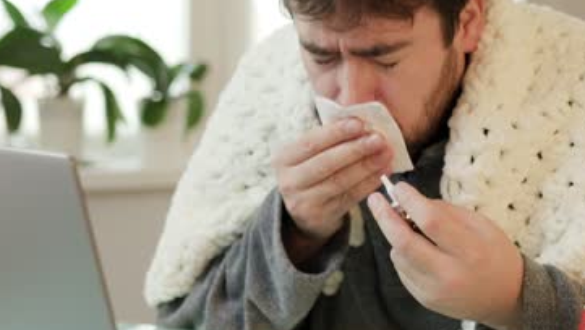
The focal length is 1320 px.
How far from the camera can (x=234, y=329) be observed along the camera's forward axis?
154 cm

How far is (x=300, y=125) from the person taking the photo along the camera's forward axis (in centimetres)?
168

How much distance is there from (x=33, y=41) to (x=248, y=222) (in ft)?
4.72

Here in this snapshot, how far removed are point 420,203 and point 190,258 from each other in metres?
0.52

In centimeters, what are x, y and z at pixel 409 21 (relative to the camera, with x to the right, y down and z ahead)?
(13, -16, 147)

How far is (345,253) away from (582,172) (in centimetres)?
29

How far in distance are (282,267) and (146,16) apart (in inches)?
79.9

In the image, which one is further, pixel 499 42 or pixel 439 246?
pixel 499 42

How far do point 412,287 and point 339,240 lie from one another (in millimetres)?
280

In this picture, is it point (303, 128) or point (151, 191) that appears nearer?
point (303, 128)

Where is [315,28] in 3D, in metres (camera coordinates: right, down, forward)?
(0.03, -0.15, 1.47)

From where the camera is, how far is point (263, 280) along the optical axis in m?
1.51

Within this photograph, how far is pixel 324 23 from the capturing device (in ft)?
4.79

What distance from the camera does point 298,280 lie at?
145 centimetres

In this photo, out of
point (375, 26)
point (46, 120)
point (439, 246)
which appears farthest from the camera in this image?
point (46, 120)

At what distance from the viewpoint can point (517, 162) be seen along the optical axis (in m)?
1.52

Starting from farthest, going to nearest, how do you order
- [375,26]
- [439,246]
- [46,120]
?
[46,120] > [375,26] > [439,246]

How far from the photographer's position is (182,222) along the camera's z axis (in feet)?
5.67

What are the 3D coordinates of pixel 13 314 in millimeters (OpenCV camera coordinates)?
(-230, 124, 1122)

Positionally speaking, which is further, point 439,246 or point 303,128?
point 303,128

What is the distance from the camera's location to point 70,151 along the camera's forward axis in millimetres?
3051

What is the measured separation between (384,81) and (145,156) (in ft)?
6.09

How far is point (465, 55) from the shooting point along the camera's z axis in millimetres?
1612
